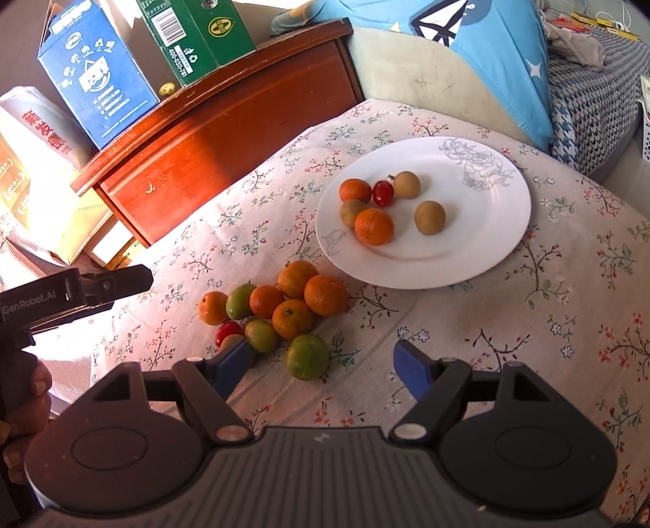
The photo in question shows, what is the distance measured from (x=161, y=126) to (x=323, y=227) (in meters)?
0.28

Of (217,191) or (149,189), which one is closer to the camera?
(149,189)

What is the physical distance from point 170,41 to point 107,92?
163 millimetres

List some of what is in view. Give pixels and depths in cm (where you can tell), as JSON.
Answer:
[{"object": "checked fabric", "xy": [597, 98]}, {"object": "white plate", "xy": [479, 226], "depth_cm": 22.4}]

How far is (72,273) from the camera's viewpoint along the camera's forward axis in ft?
0.36

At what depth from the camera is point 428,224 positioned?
0.23 meters

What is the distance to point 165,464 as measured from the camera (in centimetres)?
4.3

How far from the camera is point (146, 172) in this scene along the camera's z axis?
1.235 ft

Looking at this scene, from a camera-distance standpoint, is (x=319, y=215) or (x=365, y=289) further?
(x=319, y=215)

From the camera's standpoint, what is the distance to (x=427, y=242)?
237 mm

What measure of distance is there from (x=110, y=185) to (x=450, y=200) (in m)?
0.45

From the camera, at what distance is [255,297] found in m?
0.24

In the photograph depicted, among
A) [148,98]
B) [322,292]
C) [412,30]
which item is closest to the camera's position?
[322,292]

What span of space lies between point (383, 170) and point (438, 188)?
0.07 m

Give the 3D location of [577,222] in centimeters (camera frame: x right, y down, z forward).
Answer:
(22.1, -4.4, 18.8)

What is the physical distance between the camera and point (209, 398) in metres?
0.07

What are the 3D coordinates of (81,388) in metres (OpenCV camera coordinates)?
(-0.521, 0.250, 0.469)

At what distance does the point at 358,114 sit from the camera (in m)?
0.43
